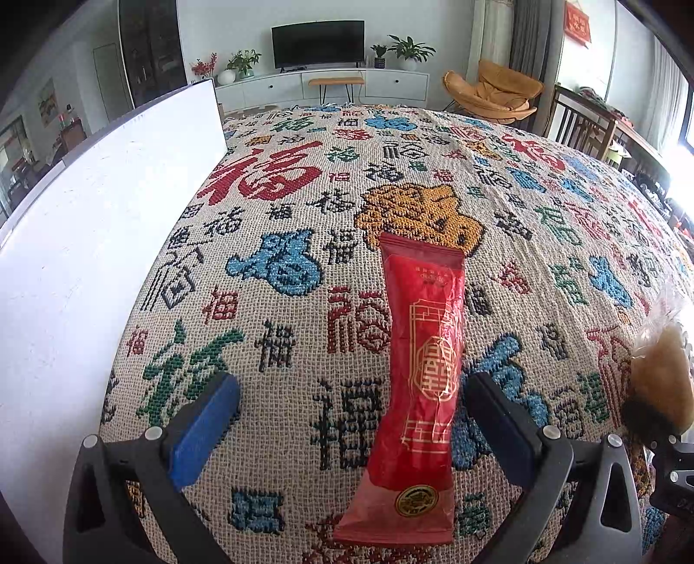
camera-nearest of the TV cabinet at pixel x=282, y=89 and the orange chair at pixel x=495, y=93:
the orange chair
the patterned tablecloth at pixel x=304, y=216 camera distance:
7.0in
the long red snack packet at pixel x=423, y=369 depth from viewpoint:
3.3in
